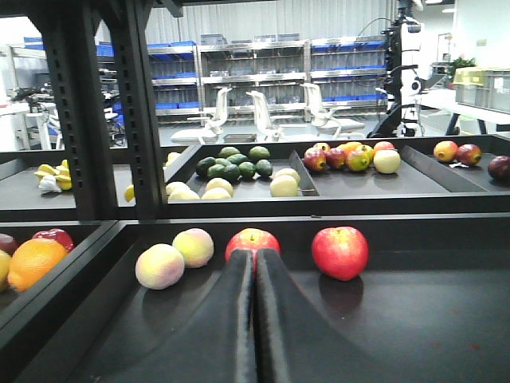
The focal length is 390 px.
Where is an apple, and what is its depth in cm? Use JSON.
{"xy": [339, 247], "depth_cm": 67.1}
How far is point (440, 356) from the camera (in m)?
0.510
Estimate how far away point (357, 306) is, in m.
0.624
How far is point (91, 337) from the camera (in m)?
0.573
